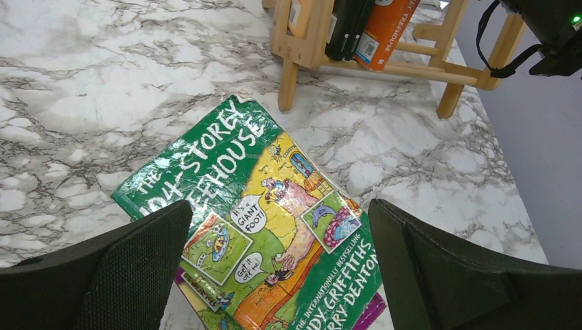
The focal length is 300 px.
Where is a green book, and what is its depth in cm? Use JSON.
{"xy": [279, 264], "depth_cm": 22.5}
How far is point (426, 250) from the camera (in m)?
0.09
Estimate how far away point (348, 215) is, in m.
0.25
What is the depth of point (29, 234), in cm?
27.9
